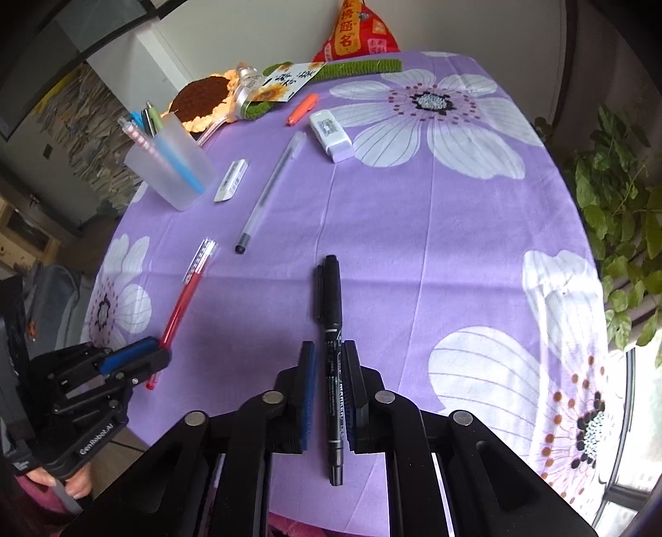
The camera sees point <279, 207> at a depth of 203 millimetres.
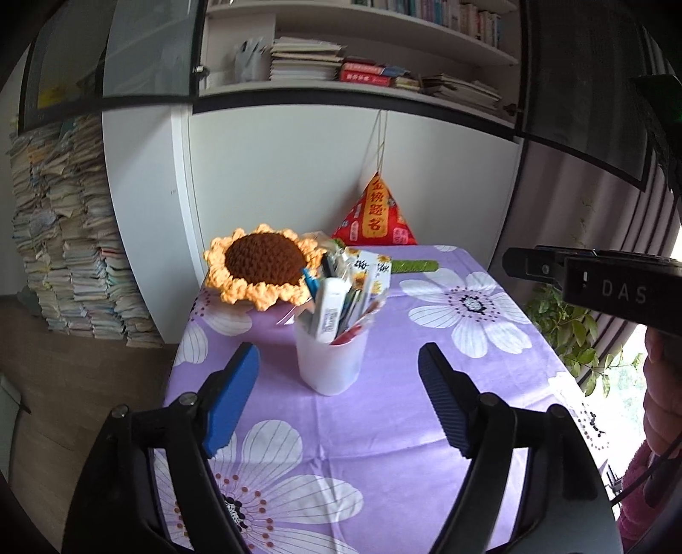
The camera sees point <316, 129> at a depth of 587 millimetres.
